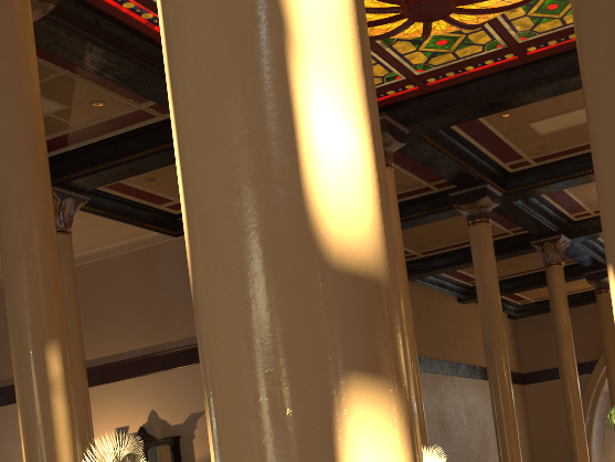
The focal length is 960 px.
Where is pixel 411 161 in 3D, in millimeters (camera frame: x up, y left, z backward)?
(1001, -1490, -14522)

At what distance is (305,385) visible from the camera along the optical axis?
148cm

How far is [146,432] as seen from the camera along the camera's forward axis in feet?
53.7

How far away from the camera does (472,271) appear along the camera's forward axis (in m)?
22.0

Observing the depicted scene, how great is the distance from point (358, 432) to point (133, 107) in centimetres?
1078

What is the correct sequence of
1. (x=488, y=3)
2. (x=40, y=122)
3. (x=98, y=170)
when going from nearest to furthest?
(x=40, y=122), (x=488, y=3), (x=98, y=170)

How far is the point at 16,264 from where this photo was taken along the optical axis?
21.9 feet

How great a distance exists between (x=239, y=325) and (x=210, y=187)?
9.0 inches

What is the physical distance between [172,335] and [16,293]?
10052 millimetres

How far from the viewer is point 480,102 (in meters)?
11.9

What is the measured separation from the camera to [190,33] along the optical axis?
5.53ft

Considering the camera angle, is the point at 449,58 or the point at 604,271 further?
the point at 604,271

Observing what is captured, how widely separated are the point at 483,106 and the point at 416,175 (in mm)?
3276

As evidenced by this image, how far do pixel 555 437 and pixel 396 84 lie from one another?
17.3m

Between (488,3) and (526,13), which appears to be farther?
(526,13)

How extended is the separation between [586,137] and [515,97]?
2920 mm

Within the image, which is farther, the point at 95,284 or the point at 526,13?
the point at 95,284

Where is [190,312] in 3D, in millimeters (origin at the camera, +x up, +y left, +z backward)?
(-1356, 1908, -16459)

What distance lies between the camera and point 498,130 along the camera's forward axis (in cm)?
1362

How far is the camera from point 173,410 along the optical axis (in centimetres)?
1631

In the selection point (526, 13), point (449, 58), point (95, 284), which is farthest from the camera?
point (95, 284)

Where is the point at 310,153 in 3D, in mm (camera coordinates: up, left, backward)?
(118, -5, -1590)

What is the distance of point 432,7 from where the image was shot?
8.84 m
